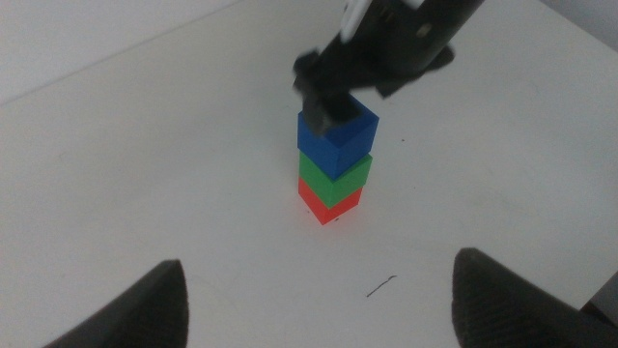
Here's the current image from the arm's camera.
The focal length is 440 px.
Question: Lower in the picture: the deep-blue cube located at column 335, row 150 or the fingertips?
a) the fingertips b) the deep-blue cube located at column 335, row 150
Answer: a)

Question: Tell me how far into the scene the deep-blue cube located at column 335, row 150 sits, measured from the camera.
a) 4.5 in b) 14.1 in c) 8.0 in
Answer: b)

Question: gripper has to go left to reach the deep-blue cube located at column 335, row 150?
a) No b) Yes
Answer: a)

